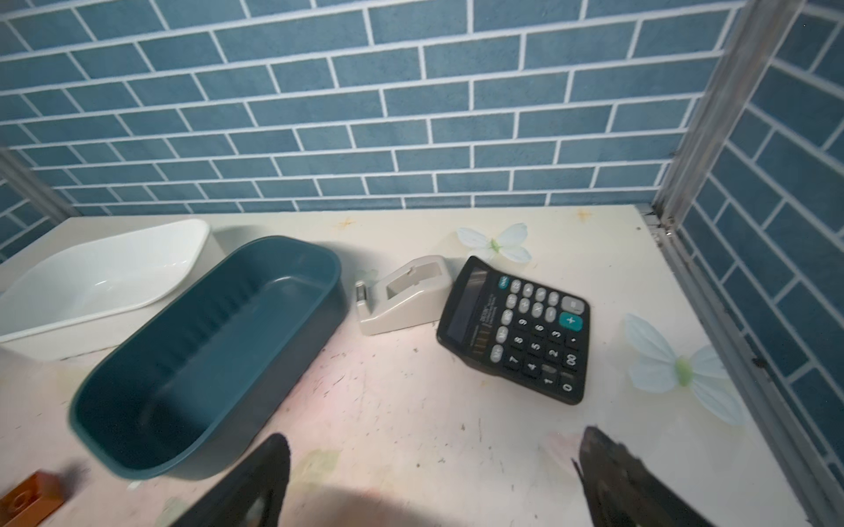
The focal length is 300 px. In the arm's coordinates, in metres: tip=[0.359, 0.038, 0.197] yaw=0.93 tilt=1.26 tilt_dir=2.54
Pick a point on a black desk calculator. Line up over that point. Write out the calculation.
Black desk calculator: pixel (514, 324)
Where the gripper would land: below the image
Offset right in the image ≈ 0.074 m
Offset up in the image ≈ 0.154 m
Image right, in the arm's axes = (cos(yaw), sin(yaw)) = (cos(0.93), sin(0.93)) = (0.598, 0.802)
Image up, in the arm's axes = (-sin(yaw), cos(yaw)) = (-0.802, 0.598)
Move = offset right × image right + offset up × image up = 0.074 × (0.598, 0.802) + 0.154 × (-0.802, 0.598) = (-0.079, 0.151) m
Goal = tip + move = (0.359, 0.038) + (-0.079, 0.151) = (0.280, 0.189) m
Distance to move = √((-0.079)² + 0.151²) = 0.170 m
Lined up already (within 0.02 m)? 0.170 ≥ 0.02, so no
